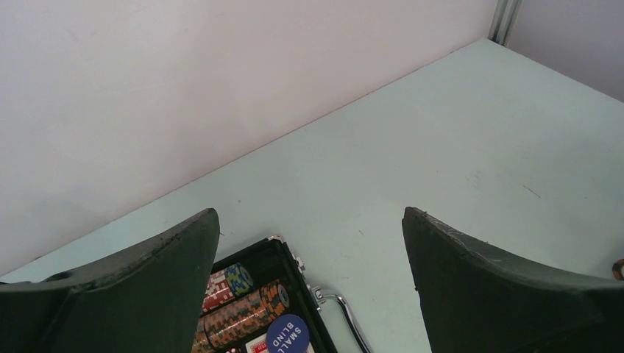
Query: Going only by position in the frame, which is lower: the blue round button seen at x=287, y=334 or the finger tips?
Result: The blue round button seen at x=287, y=334
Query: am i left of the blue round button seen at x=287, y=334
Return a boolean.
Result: False
